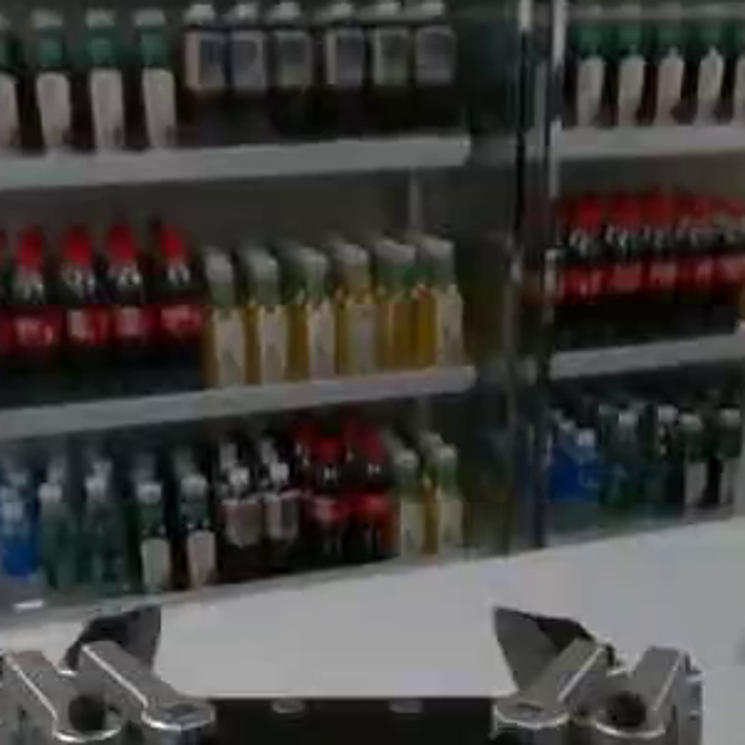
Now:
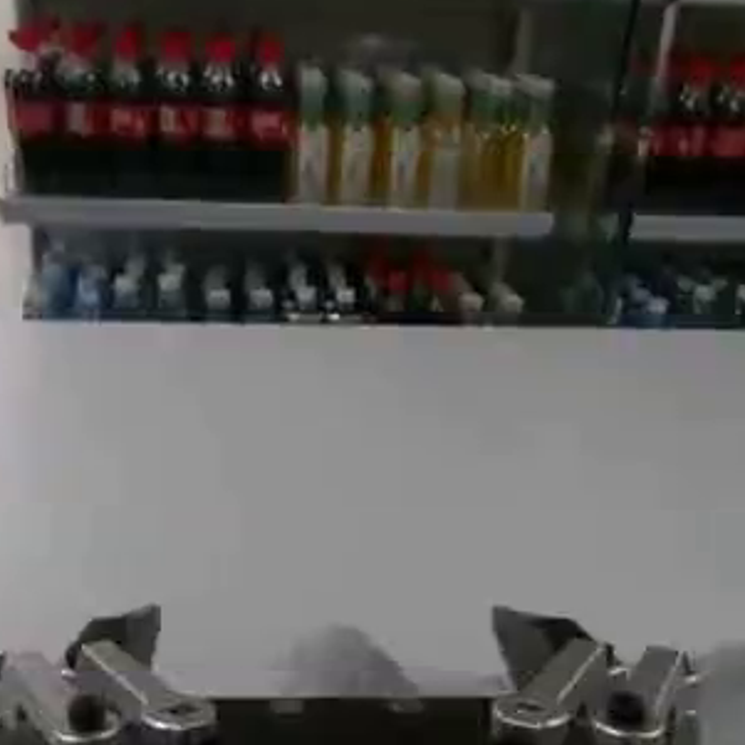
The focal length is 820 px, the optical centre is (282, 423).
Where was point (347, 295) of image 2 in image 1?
[281, 471]
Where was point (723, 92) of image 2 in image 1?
[610, 233]
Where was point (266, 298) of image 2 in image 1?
[198, 485]
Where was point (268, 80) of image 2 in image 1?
[176, 273]
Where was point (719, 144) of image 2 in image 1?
[615, 282]
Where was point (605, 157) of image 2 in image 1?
[514, 306]
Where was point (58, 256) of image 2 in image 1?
out of view
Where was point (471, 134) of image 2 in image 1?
[382, 300]
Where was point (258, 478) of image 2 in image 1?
out of view
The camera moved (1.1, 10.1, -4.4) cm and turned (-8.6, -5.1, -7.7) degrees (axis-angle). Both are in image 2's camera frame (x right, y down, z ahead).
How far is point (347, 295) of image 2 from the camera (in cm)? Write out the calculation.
In image 1: (281, 471)
Lens distortion: small
Corrected for the turn = (281, 471) rotated by (8.6, 5.1, 7.7) degrees = (356, 352)
Disparity in y = 352 - 295 = 57 px
Pixels from centre = 352 - 423 = -71 px
Depth = (focal length * move down - pixels from centre * move ahead) / disparity = (820 * 10.1 - (-71) * (-4.4)) / 57 = (8282 - 312.4) / 57 = 7969.6 / 57 = 139.8 cm
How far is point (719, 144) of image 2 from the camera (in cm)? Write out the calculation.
In image 1: (615, 282)
Lens distortion: small
Corrected for the turn = (615, 282) rotated by (8.6, 5.1, 7.7) degrees = (743, 198)
Disparity in y = 198 - 144 = 54 px
Pixels from centre = 198 - 423 = -225 px
Depth = (focal length * move down - pixels from centre * move ahead) / disparity = (820 * 10.1 - (-225) * (-4.4)) / 54 = (8282 - 990) / 54 = 7292 / 54 = 135.0 cm
